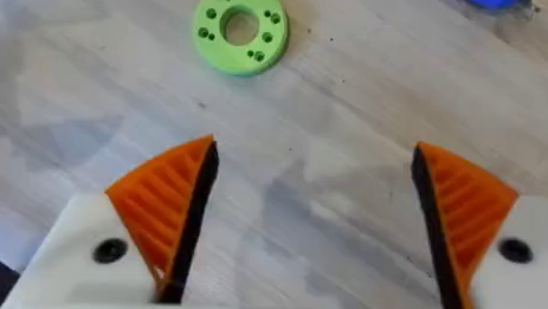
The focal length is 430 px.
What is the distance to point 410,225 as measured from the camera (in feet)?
1.341

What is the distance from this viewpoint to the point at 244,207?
16.74 inches

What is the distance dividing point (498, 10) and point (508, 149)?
0.135 meters

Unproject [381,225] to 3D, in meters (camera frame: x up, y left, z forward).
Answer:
(-0.068, -0.104, 0.411)

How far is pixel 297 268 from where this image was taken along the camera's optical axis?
0.419 meters

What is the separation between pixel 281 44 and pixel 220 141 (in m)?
0.110

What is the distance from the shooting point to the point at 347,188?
0.415 meters

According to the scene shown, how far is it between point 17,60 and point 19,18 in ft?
0.141

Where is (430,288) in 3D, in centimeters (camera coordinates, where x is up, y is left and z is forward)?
(-12.8, -14.9, 40.6)

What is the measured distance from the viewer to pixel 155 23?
43.5 cm

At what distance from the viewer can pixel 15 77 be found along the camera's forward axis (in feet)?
1.474

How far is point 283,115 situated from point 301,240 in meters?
0.123

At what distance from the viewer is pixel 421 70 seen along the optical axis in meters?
0.409

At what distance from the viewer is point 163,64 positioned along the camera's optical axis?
17.09 inches

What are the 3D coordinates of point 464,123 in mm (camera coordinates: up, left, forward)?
(30, -183, 405)

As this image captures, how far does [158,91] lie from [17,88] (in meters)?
0.142

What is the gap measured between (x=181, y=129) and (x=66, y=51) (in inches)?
5.50

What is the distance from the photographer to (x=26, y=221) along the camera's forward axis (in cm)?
44.7
